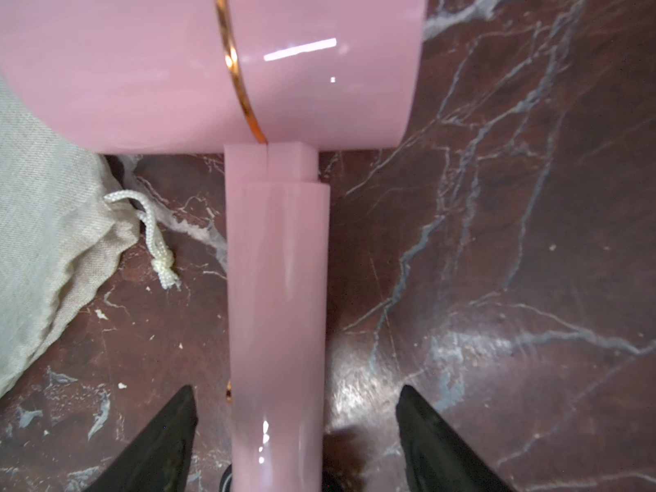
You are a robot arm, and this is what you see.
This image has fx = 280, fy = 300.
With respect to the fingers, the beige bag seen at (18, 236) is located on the left.
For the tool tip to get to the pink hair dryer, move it 0.2 inches to the left, 3.6 inches up and 0.4 inches forward.
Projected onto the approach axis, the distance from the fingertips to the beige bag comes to 3.3 inches.
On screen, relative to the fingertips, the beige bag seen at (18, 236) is higher.
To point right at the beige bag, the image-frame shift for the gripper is up.
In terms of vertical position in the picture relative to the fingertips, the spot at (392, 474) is further down.
